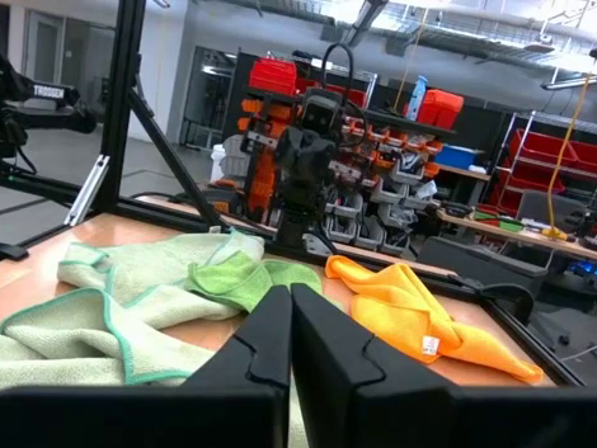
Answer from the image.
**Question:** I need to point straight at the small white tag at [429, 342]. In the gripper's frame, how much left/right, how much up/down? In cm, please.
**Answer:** 20.6 cm to the right, 23.9 cm down

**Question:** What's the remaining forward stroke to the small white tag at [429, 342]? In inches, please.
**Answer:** 12.3 in

